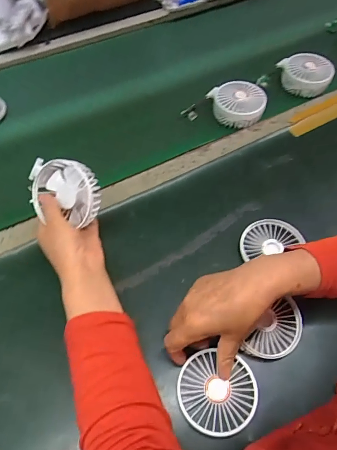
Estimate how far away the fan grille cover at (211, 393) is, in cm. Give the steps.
Endpoints: (215, 347), (215, 437)
Real span ~ 9.9 cm
Span in pixels = 437 - 347 = 90 px
Focal length ~ 350 px
Depth = focal length * real span / span in pixels = 350 * 9.9 / 90 = 38.5 cm
